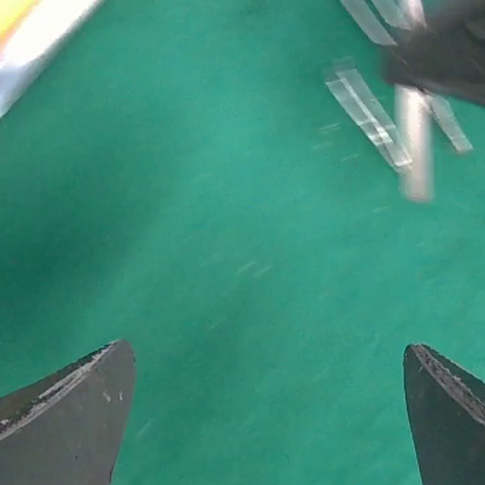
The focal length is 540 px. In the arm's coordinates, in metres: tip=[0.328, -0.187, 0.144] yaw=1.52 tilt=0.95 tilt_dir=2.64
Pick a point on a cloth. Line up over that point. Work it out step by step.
Cloth: pixel (237, 260)
Where the gripper would land: (140, 312)
Error right in the picture ≈ 0.051 m
Error up in the picture ≈ 0.025 m
Picture right, in the arm's axes = (cos(yaw), sin(yaw)) = (cos(1.52), sin(1.52)) = (0.051, 0.999)
Picture up, in the arm's axes = (-sin(yaw), cos(yaw)) = (-0.999, 0.051)
Move = error right · picture right + error up · picture up = 0.051 · (0.051, 0.999) + 0.025 · (-0.999, 0.051) = (-0.022, 0.052) m
Goal = tip + move = (0.328, -0.187) + (-0.022, 0.052) = (0.306, -0.135) m
Length of the move = √((-0.022)² + 0.052²) = 0.056 m
Lined up already (within 0.02 m)? 0.056 ≥ 0.02, so no
